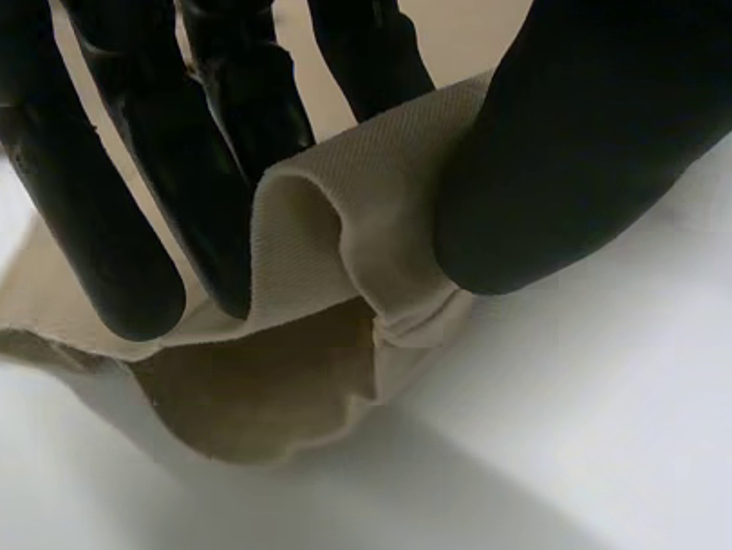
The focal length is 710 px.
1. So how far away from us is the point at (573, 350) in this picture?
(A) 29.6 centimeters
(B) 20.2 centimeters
B
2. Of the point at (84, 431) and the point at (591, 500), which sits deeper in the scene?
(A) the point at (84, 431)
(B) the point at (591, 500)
A
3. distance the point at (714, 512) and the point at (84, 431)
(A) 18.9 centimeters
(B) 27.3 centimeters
A
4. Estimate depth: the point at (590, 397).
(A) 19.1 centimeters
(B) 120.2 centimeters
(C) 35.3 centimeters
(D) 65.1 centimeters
A
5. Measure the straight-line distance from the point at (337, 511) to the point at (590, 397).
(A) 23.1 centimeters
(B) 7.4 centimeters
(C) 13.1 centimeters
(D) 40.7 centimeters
B
